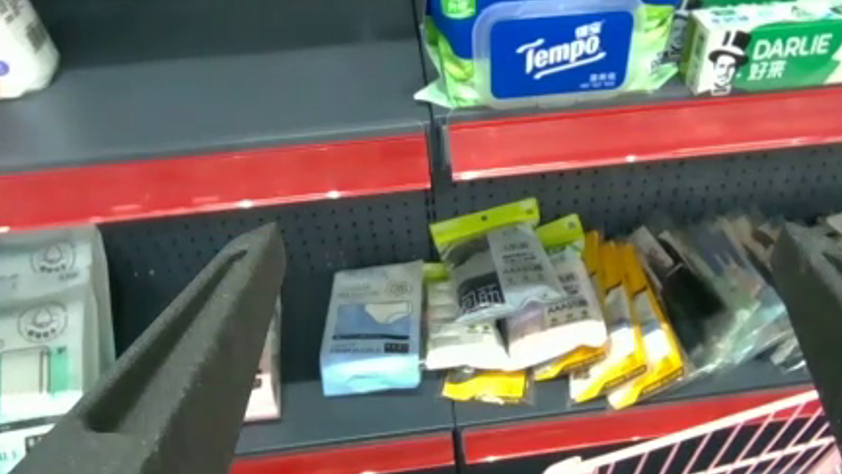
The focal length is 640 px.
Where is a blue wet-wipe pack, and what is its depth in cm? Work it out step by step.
Position in the image: (548, 18)
Edge pixels: (424, 34), (674, 10)
Size in the image = √((674 − 424)² + (34 − 10)²) = 251 px
Actual size ≈ 16.6 cm
Depth = focal length × actual size / size in the image = 640 × 16.6 / 251 = 42.3 cm
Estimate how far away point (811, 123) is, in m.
0.482
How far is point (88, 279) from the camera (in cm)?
78.7
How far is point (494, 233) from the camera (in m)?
0.863
